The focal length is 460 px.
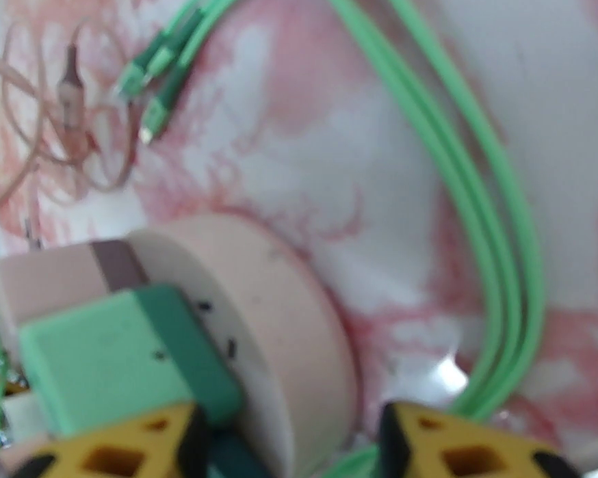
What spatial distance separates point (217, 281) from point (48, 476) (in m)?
0.065

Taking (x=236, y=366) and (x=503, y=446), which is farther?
(x=236, y=366)

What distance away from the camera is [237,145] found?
138 millimetres

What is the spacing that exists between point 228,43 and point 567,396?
0.135 metres

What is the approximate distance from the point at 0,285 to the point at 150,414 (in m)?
0.066

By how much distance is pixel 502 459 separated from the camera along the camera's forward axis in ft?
0.210

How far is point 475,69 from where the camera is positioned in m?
0.085

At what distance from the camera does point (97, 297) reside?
122 mm

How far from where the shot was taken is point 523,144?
0.268ft

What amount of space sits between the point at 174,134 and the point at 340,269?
82mm

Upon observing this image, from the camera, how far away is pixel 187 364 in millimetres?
107

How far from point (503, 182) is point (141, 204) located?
14.8cm

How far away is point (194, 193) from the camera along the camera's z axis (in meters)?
0.158

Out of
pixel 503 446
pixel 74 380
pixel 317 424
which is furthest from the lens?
pixel 317 424

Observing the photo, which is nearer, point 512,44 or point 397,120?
point 512,44

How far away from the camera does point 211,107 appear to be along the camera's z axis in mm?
143

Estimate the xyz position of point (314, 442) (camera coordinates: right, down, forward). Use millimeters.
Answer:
(4, 54, 112)

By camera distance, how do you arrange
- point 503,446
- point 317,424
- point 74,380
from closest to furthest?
point 503,446, point 74,380, point 317,424

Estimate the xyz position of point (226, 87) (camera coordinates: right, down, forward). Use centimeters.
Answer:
(-2.3, -4.7, 13.6)

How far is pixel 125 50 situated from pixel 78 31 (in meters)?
0.061

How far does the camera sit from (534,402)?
0.089m

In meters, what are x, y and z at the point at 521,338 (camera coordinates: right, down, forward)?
(0.049, 0.023, 0.090)

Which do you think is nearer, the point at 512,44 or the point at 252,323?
the point at 512,44
